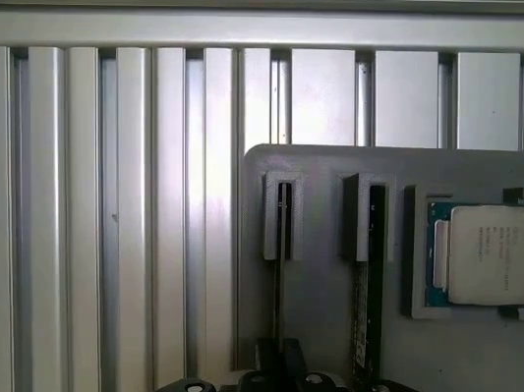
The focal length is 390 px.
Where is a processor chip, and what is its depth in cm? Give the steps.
Location: (490, 252)
Endpoints: (487, 304), (488, 204)
Span in the image = √((488 - 487)² + (304 - 204)²) = 100 px
Physical span ≈ 4.3 cm
Distance = focal length · physical span / span in the image = 390 · 4.3 / 100 = 16.8 cm
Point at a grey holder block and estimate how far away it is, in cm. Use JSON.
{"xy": [328, 307], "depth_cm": 17.5}
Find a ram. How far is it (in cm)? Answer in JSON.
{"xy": [277, 277], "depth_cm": 16.7}
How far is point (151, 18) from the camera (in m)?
0.177
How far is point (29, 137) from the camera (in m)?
0.178
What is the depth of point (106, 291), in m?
0.180
